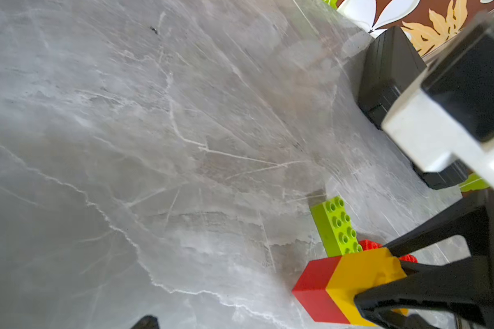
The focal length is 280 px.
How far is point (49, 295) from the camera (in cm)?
14.5
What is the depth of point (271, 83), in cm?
31.9
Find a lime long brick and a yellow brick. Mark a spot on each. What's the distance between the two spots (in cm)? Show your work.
Lime long brick: at (333, 220), depth ≈ 27.9 cm
Yellow brick: at (365, 270), depth ≈ 17.9 cm
Offset in the image plane ≈ 1.5 cm
Depth offset = 27.9 − 17.9 = 10.0 cm
Total distance = √(offset in the image plane² + depth offset²) = √(1.5² + 10.0²) = 10.1 cm
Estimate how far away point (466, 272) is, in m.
0.119
